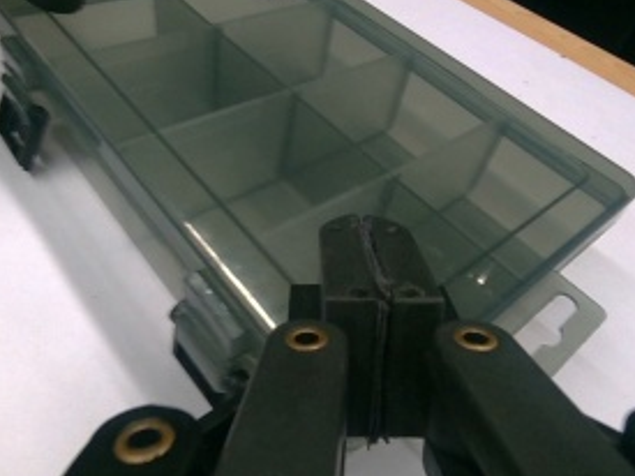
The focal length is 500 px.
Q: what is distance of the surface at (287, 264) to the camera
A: 10.0 centimeters
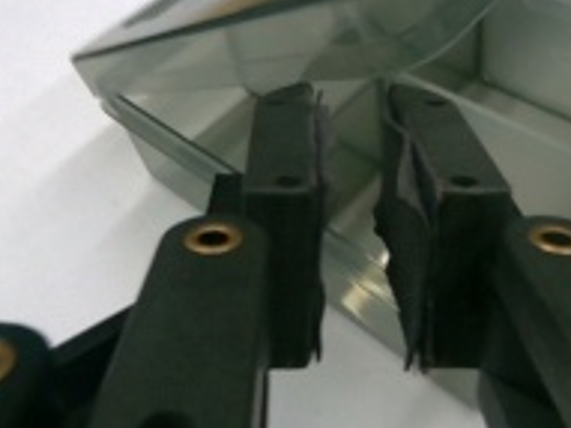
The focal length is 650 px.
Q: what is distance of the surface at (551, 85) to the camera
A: 19.4 centimeters
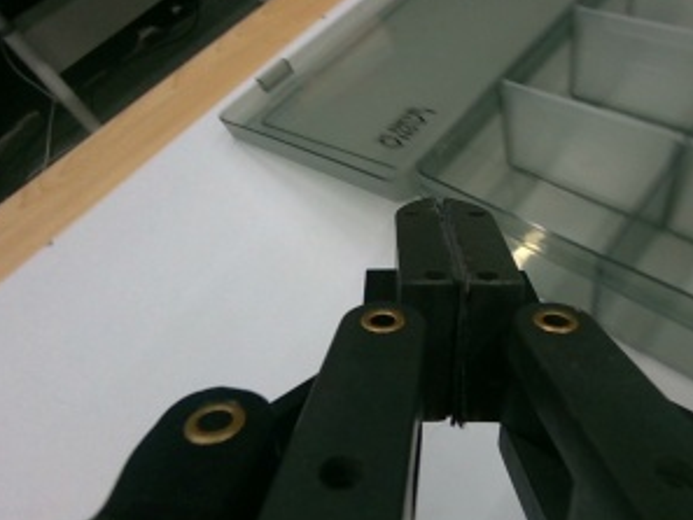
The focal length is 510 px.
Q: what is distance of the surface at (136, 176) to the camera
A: 27.8 centimeters
